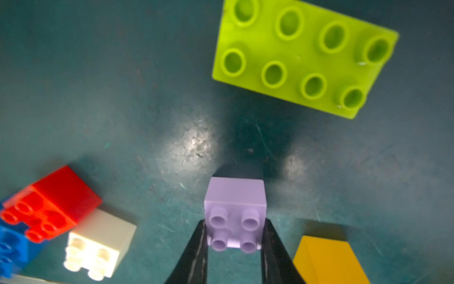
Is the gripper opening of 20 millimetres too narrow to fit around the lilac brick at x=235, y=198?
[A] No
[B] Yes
B
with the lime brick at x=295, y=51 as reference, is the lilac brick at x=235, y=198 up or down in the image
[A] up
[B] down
B
